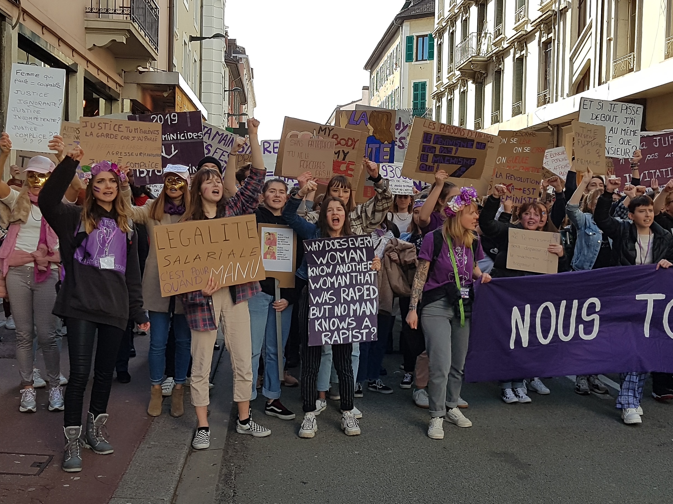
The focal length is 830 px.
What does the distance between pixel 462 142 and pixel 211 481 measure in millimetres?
4798

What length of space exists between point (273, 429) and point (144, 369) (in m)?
2.20

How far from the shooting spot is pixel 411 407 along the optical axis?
673 centimetres

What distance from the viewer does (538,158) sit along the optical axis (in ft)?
30.8

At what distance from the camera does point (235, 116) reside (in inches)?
2823

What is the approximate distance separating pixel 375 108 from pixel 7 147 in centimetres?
667

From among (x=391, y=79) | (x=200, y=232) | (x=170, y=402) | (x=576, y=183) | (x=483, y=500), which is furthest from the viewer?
(x=391, y=79)

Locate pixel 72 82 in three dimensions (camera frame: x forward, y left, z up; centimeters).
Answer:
(1562, 497, 319)

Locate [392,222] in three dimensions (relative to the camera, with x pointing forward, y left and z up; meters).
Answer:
(7.97, -0.54, 0.28)

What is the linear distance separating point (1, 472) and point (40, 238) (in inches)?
75.6

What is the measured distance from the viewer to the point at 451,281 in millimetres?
5949

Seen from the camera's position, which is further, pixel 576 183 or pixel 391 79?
pixel 391 79

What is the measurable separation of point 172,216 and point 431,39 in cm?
5384

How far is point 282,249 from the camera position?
614 cm

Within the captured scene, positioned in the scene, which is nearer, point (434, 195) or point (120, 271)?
point (120, 271)

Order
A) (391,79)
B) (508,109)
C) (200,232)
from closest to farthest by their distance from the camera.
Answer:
(200,232) < (508,109) < (391,79)

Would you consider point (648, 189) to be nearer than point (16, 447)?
No

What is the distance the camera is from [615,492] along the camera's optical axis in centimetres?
464

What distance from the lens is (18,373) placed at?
718 centimetres

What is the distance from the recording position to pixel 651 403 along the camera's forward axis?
693 centimetres

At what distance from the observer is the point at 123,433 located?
18.1ft

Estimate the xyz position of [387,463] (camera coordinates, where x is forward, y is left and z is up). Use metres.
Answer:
(5.17, -0.32, -1.33)

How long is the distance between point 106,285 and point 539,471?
2830 millimetres
